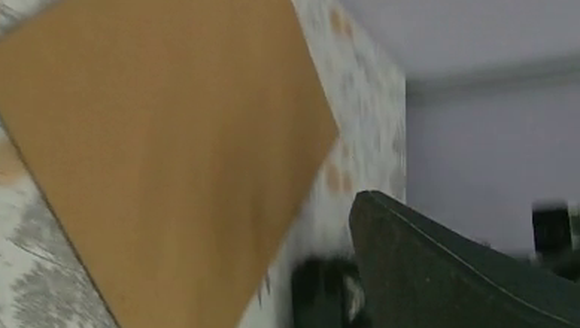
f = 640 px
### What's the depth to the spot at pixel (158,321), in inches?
About 18.2 in.

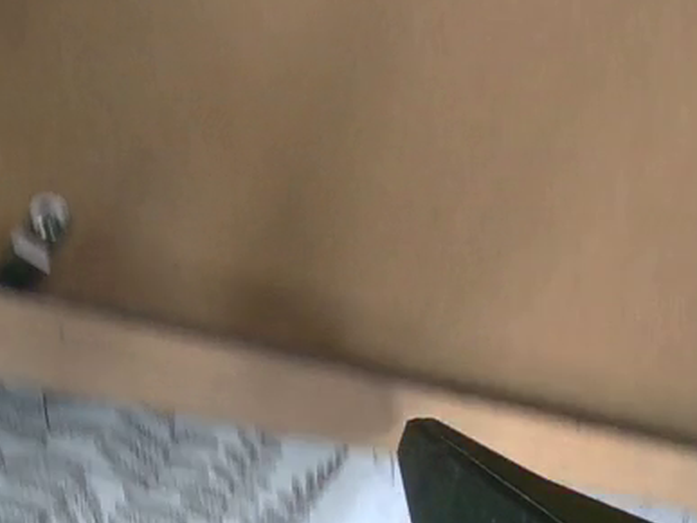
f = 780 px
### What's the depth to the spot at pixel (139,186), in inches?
About 5.8 in.

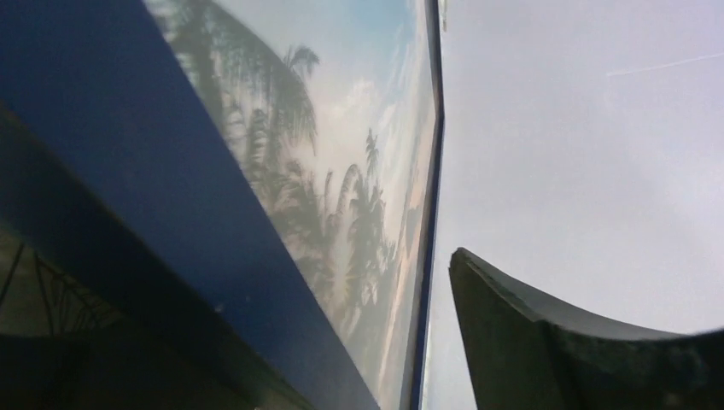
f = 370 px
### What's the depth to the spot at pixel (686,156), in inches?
About 19.7 in.

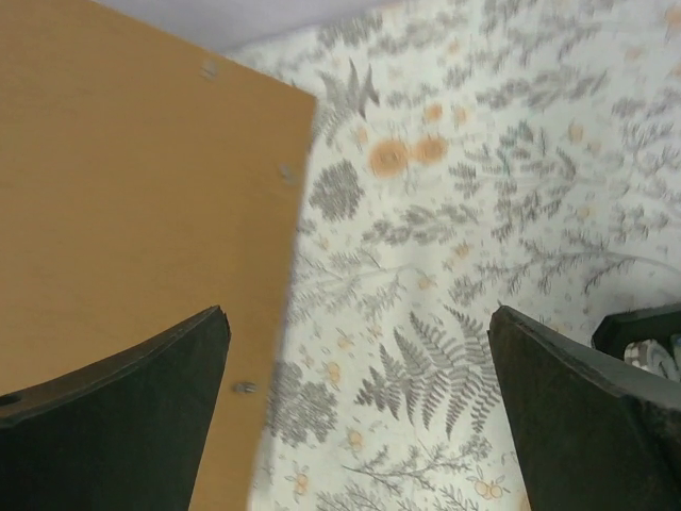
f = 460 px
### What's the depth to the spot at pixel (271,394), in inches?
About 16.6 in.

